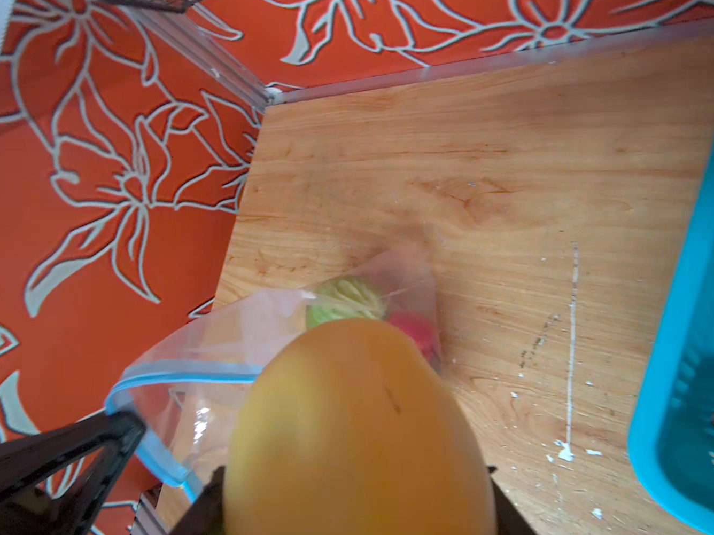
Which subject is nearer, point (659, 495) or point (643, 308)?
point (659, 495)

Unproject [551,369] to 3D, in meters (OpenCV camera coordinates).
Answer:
(0.180, 0.089, 0.334)

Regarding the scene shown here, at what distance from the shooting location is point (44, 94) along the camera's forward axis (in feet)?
1.561

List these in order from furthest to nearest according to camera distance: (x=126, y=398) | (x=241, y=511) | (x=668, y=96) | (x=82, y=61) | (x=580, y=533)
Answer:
(x=82, y=61) > (x=668, y=96) > (x=580, y=533) > (x=126, y=398) > (x=241, y=511)

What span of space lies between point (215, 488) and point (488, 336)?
1.104ft

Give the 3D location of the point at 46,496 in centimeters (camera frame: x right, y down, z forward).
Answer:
(-16.2, 11.2, 18.2)

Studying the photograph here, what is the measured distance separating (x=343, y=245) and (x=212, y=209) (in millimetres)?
320

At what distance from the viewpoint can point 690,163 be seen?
310mm

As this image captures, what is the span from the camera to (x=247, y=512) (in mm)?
59

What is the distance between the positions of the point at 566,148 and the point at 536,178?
0.124 feet

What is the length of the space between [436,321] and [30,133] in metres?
0.569

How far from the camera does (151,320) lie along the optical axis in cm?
62.4

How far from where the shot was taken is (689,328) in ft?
0.702

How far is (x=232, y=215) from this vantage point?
2.354 ft

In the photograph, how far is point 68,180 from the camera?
507 mm

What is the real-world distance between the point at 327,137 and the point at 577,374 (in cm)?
45.0

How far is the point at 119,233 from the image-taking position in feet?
1.861

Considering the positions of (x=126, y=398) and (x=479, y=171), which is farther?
(x=479, y=171)

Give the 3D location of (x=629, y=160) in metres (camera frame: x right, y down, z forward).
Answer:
(0.250, -0.091, 0.337)

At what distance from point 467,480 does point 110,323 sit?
0.660 m

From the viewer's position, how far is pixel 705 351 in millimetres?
276

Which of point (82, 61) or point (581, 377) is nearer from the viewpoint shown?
point (581, 377)

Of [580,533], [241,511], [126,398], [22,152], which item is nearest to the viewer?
[241,511]
